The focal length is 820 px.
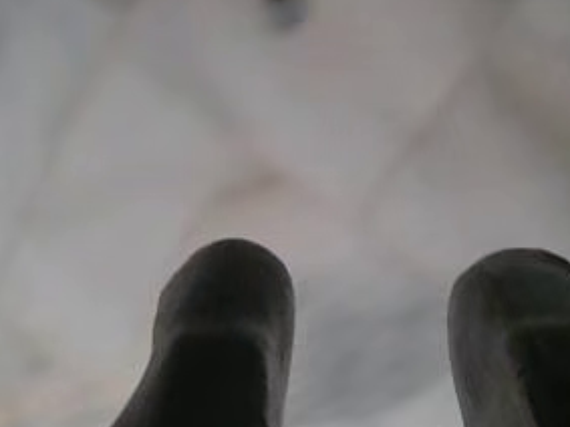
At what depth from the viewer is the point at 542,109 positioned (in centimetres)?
60.4

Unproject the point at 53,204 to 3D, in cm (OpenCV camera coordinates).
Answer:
(-20.1, -0.7, 73.1)

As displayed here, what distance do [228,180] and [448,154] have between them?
17.6 cm

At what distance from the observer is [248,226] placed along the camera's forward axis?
66.1 cm

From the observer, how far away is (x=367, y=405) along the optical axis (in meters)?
0.629

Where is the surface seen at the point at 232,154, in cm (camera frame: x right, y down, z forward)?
(-4.2, -4.7, 67.3)

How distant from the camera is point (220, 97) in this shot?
68.6 centimetres

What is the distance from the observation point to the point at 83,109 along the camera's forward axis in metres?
0.740

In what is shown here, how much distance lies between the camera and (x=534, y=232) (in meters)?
0.598

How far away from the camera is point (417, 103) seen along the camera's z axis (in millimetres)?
628

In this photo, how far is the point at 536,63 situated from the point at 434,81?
76mm

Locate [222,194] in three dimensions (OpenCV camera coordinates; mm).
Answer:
(-50, -15, 672)

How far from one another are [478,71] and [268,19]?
0.177m

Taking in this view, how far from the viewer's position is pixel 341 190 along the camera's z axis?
64.1 centimetres

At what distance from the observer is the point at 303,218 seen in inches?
25.54
